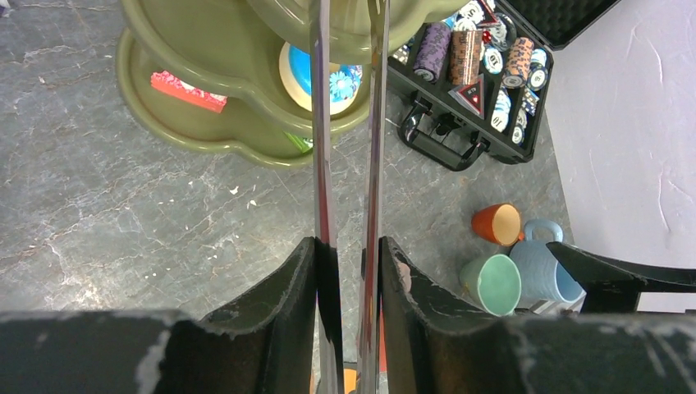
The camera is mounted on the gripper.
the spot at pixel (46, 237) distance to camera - 0.32 m
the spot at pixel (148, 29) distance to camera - 0.24 m
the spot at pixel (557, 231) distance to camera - 0.56 m
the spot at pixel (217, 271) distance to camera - 0.39 m
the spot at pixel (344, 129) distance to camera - 0.30 m
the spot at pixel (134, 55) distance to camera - 0.35 m
